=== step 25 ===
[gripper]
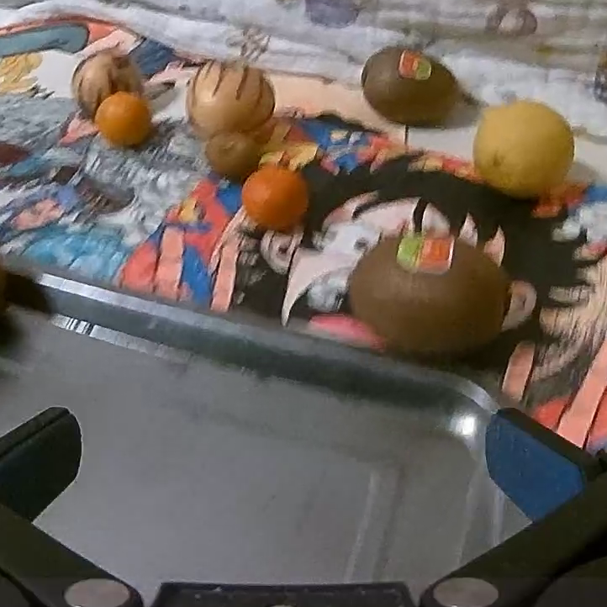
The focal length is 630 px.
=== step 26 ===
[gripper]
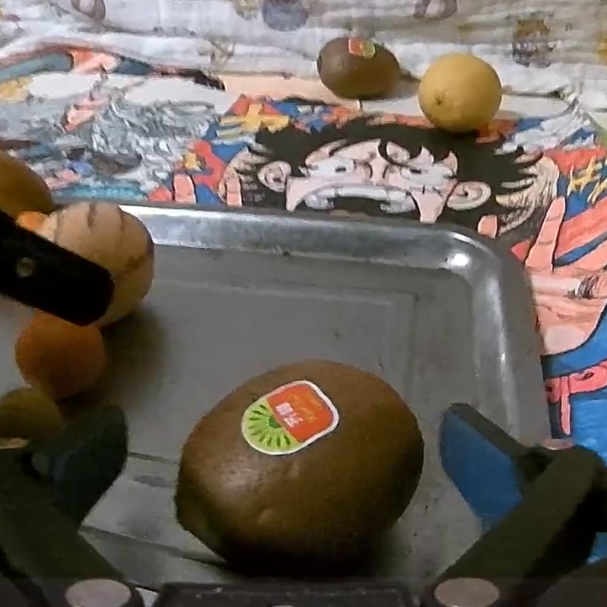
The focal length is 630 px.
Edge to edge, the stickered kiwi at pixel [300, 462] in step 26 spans 6 centimetres.
